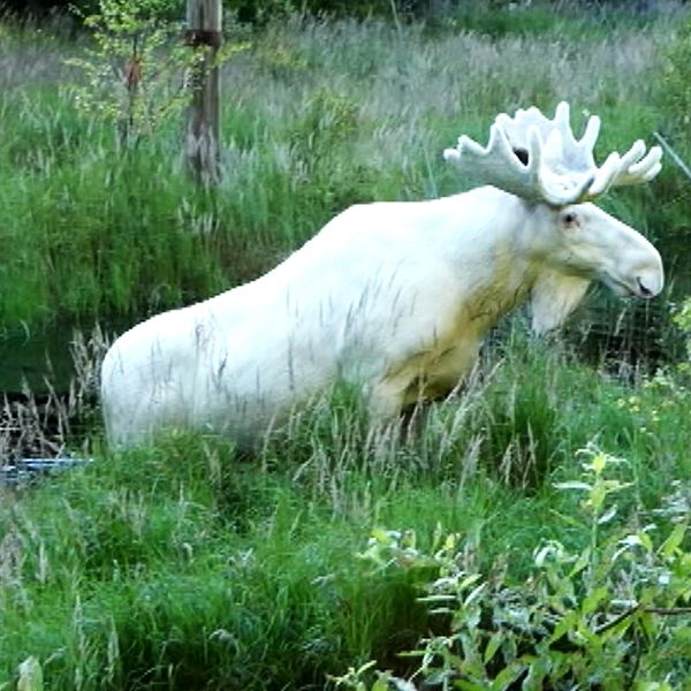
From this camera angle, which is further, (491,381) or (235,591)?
(491,381)

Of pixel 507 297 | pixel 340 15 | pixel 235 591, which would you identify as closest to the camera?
pixel 235 591

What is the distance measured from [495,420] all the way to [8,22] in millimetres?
29963

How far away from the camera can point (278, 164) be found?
23.4 meters

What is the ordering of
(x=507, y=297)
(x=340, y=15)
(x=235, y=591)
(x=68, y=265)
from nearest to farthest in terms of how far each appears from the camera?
(x=235, y=591), (x=507, y=297), (x=68, y=265), (x=340, y=15)

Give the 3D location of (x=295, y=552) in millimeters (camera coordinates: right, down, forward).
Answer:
(-142, 588, 10891)

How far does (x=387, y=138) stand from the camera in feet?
83.7

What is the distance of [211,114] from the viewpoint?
77.7 ft

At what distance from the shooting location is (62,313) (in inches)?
805

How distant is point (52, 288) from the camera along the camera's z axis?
20.7 meters

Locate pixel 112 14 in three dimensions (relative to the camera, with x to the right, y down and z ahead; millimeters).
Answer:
(-1422, -2019, 23344)

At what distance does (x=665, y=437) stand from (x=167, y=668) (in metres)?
3.27

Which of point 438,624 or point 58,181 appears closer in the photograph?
point 438,624

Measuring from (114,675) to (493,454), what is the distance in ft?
10.0

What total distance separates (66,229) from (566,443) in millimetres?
8798

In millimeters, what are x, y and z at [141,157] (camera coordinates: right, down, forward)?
(-1237, -1140, 23172)

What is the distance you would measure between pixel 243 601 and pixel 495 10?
45902 mm

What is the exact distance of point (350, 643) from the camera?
34.1 feet

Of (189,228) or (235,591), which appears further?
(189,228)

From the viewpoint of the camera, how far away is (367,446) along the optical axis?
11937 millimetres

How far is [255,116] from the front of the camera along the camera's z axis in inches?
1077

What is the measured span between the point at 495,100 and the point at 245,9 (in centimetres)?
1581

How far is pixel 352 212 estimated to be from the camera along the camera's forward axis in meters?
12.9
